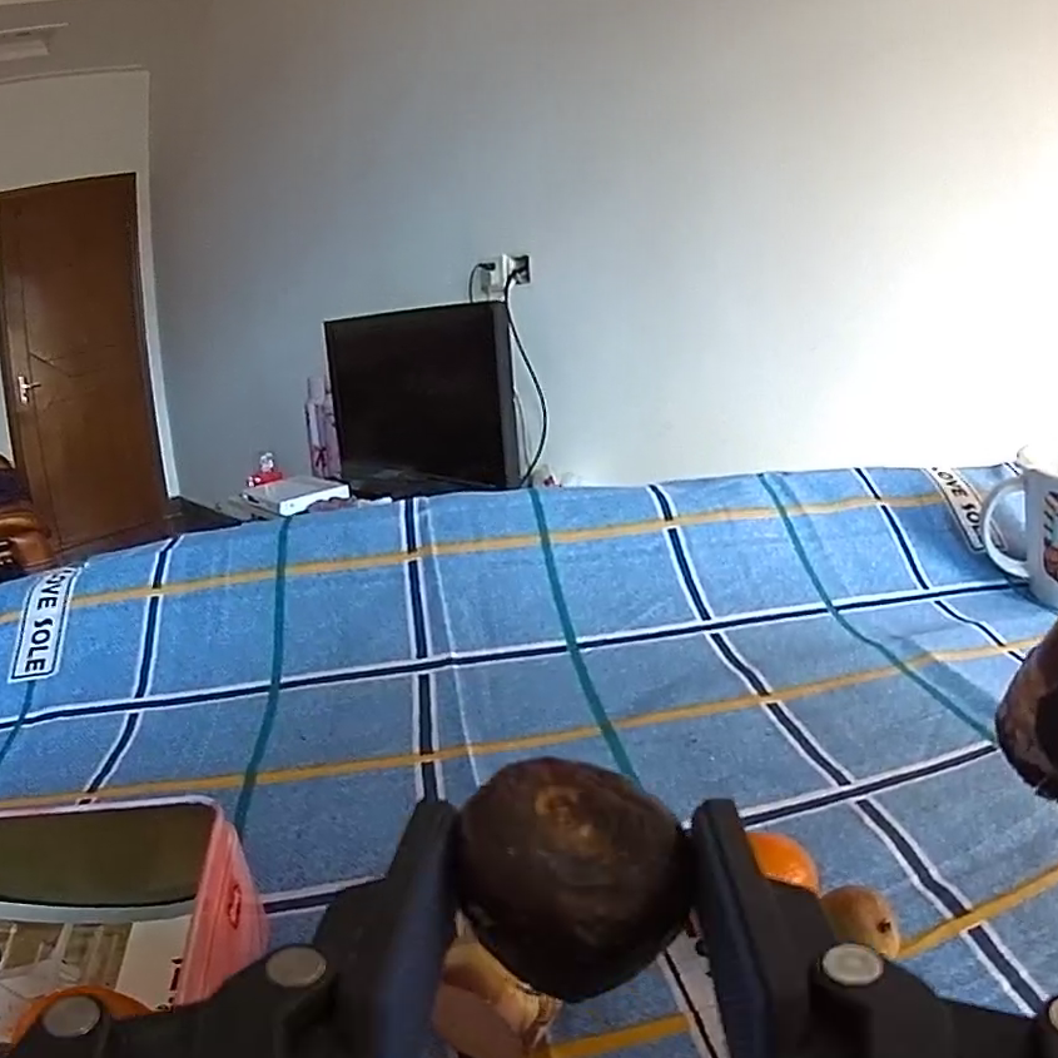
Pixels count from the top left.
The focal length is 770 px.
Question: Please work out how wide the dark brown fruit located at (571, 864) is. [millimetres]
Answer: Something like 36 millimetres.

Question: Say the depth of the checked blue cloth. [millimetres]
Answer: Somewhere near 391 millimetres.

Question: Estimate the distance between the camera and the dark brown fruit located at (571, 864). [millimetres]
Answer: The depth is 105 millimetres.

